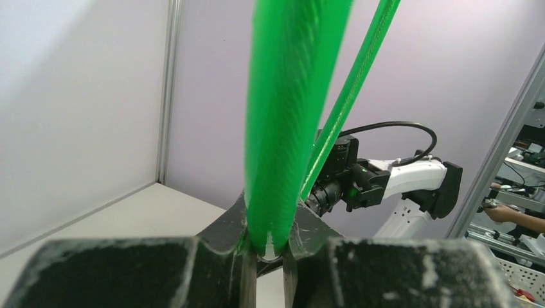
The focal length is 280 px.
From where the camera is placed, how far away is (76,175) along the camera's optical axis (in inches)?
29.79

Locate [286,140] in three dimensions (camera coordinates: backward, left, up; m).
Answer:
(-0.064, -0.003, 0.003)

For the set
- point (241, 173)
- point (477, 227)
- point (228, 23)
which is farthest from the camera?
point (477, 227)

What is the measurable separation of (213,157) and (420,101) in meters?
0.70

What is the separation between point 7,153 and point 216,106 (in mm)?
553

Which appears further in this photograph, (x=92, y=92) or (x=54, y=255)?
(x=92, y=92)

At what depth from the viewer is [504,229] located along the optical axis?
1186 millimetres

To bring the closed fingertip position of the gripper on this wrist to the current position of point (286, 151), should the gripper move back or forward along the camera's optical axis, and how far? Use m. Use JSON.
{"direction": "back", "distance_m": 0.084}

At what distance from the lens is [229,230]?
0.08m

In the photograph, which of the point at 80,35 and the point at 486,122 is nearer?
the point at 80,35

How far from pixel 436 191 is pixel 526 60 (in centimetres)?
44.5

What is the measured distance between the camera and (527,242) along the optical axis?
1.11m

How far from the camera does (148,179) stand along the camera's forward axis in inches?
41.65

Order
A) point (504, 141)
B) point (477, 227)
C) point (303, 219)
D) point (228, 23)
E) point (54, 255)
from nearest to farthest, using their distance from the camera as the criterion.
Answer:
point (54, 255)
point (303, 219)
point (504, 141)
point (228, 23)
point (477, 227)

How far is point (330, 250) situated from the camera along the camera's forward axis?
0.03 metres

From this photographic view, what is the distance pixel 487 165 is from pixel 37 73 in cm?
111.9

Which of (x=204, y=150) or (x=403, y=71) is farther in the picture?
(x=204, y=150)

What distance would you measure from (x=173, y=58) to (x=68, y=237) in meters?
0.63

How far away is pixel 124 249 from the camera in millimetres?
34

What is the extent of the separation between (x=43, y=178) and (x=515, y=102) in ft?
3.93

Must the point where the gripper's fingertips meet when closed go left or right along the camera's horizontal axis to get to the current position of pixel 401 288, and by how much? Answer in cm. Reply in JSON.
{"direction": "right", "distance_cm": 1.6}

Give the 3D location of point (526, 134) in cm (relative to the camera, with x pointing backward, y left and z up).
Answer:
(-75.5, -69.7, 5.7)

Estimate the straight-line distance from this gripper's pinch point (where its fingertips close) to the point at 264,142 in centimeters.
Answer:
8.7

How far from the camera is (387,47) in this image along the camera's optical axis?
75.3 centimetres

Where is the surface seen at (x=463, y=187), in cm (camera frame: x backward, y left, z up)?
(-78.6, -54.4, -9.2)

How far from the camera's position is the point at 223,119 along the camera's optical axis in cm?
96.7

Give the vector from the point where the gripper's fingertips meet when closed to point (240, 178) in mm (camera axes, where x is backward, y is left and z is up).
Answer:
(-855, 119, -68)
